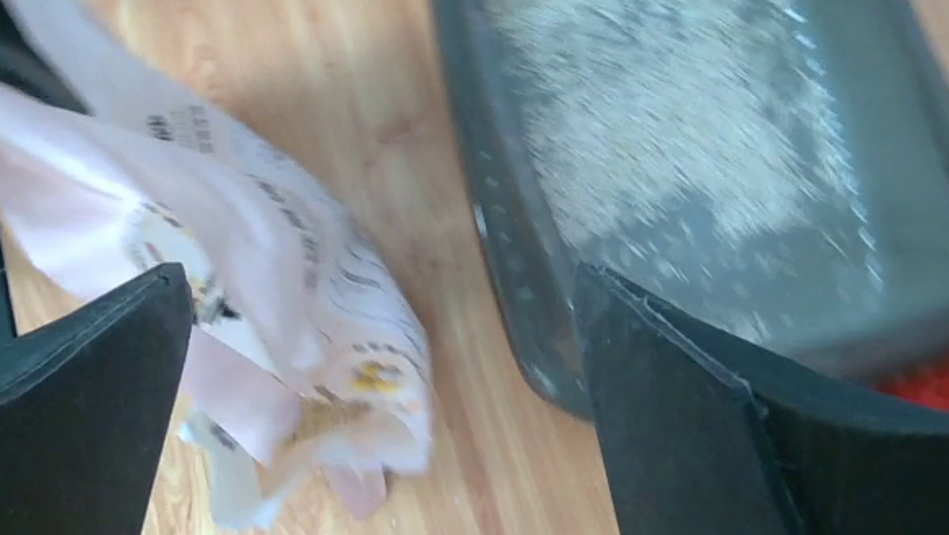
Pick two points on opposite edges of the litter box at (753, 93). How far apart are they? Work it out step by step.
True size ~ 27.7 cm
Endpoints: (466, 172), (927, 46)
Size in the image = sqrt((927 - 466)**2 + (172 - 46)**2) = 478 px
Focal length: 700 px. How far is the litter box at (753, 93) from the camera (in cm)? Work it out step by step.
Depth = focal length * true size / size in the image = 700 * 27.7 / 478 = 40.6 cm
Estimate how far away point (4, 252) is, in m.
0.48
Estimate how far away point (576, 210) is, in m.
0.45
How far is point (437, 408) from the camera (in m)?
0.44
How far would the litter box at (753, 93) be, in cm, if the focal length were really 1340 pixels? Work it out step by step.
Depth = focal length * true size / size in the image = 1340 * 27.7 / 478 = 77.7 cm
